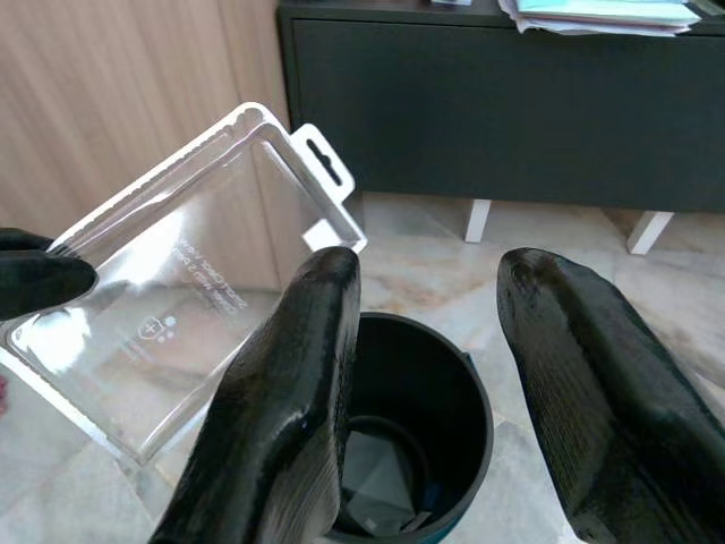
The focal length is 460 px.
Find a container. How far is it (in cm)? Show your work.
Pixel: (195, 249)
Opposite edges: (55, 405), (317, 131)
Size in the image = sqrt((317 - 55)^2 + (405 - 131)^2) = 379 px
Real size: about 17.7 cm
Depth = focal length * real size / size in the image = 460 * 17.7 / 379 = 21.5 cm
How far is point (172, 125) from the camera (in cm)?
62.7
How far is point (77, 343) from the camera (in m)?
0.206
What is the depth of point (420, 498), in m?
0.697
